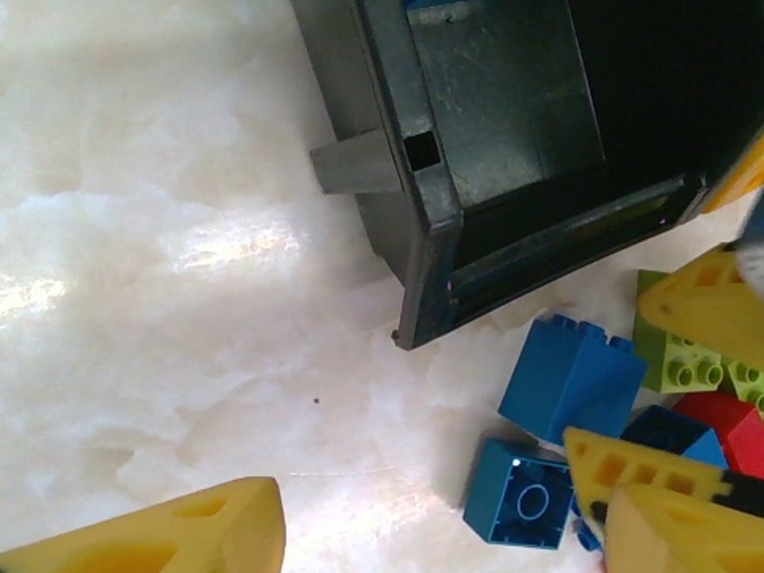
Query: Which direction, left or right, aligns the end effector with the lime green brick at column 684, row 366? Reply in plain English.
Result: With respect to the fingers, the lime green brick at column 684, row 366 is located on the right.
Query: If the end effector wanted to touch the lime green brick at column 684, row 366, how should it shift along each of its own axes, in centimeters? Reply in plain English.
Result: In the gripper's frame, the offset from the fingertips to the lime green brick at column 684, row 366 is 9.4 cm to the right, 6.4 cm down and 13.7 cm forward.
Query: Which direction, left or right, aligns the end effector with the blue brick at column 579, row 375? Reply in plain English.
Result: With respect to the fingers, the blue brick at column 579, row 375 is located on the right.
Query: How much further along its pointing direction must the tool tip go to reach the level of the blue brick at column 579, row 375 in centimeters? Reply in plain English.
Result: Along where the gripper points, the separation between its tips and the blue brick at column 579, row 375 is 10.9 cm.
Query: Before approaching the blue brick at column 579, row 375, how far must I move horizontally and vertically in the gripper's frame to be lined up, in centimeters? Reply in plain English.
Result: To center the blue brick at column 579, row 375 on the tool axis, the gripper moves 4.6 cm to the right and 4.9 cm down.
